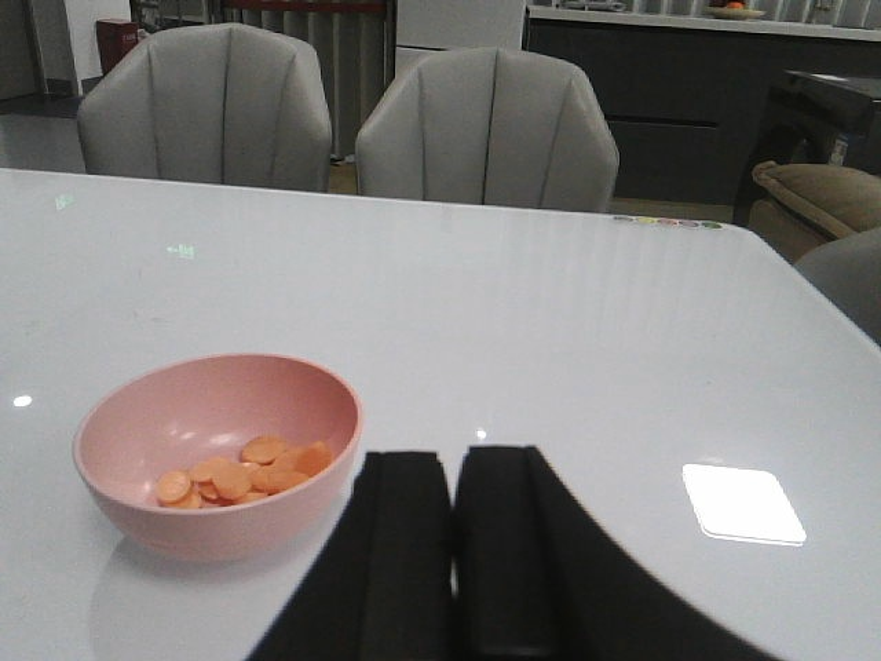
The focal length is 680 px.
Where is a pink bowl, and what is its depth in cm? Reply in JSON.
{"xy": [190, 412], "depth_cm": 37.8}
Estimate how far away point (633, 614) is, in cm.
7.1
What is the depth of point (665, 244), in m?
0.798
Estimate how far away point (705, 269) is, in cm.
73.2
